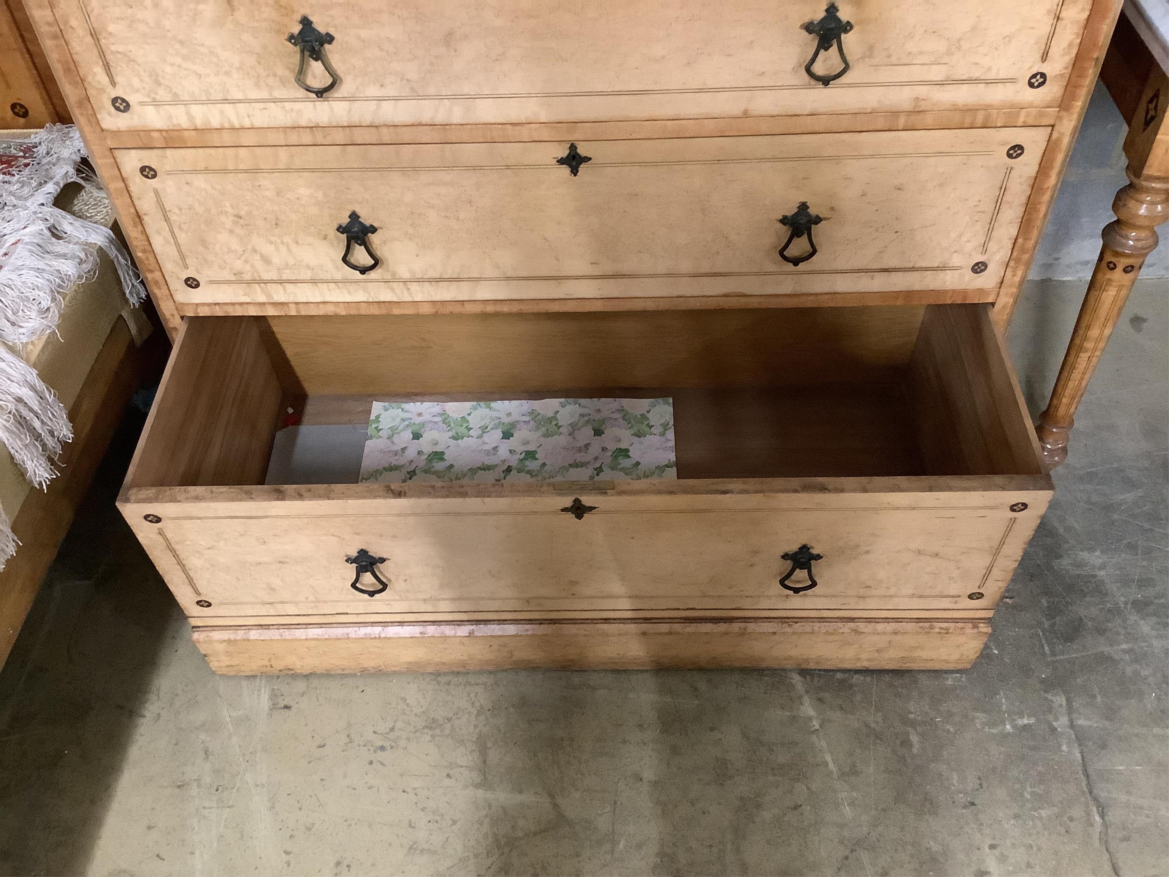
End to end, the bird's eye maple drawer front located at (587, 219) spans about 1.0 m.
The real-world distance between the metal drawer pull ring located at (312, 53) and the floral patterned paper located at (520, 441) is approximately 0.6 m.
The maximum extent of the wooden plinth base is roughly 0.9 m.
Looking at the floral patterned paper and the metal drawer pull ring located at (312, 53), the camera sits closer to the metal drawer pull ring.
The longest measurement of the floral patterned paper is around 0.4 m.
